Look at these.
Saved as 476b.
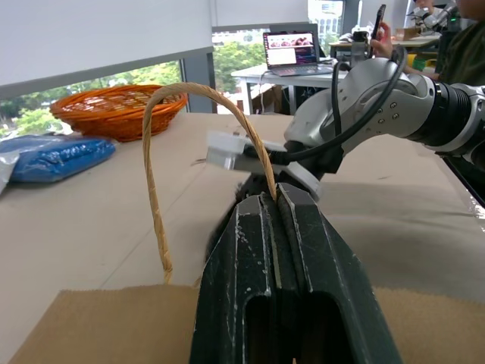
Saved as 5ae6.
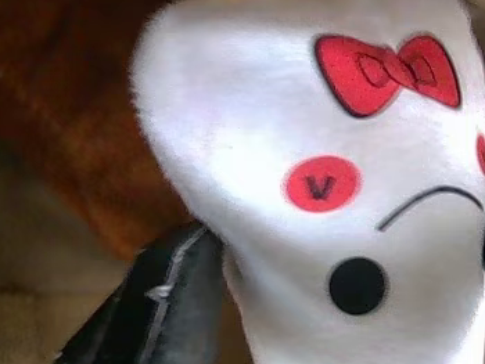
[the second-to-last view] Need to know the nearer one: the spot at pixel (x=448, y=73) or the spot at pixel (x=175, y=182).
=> Going with the spot at pixel (x=175, y=182).
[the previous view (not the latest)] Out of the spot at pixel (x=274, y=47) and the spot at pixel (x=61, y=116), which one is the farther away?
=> It would be the spot at pixel (x=274, y=47).
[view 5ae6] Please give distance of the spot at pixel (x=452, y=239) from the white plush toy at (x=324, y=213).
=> roughly 0.023 m
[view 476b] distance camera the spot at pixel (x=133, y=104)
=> 0.731 m, roughly.
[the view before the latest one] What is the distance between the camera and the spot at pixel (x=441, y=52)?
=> Approximately 1.081 m.
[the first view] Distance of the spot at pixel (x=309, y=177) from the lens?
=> Looks like 0.251 m.
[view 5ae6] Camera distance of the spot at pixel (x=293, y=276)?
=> Estimated at 0.090 m.
